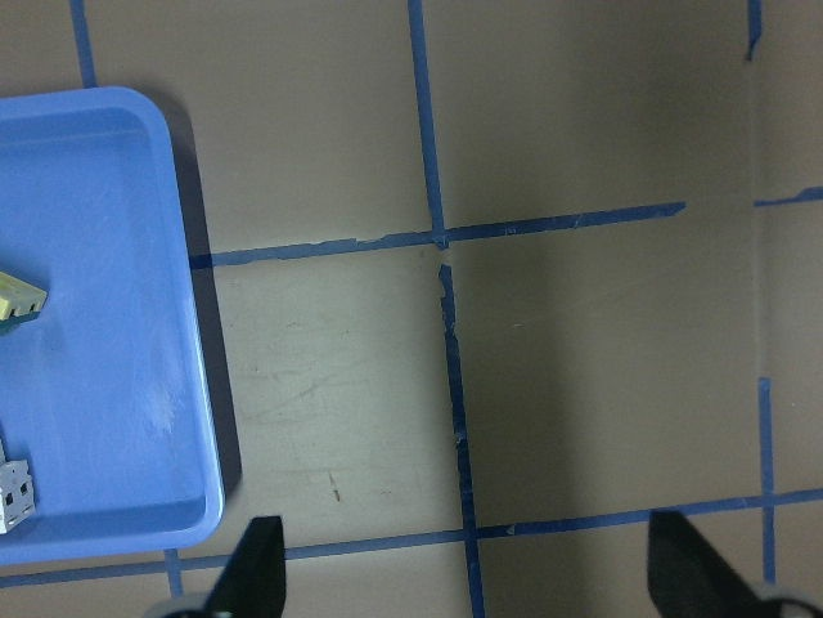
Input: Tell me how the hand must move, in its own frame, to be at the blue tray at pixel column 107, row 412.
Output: 25.1 cm left, 5.4 cm down, 29.2 cm forward
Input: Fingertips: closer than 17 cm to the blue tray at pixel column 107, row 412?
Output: nope
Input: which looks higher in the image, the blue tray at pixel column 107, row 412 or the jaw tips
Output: the blue tray at pixel column 107, row 412
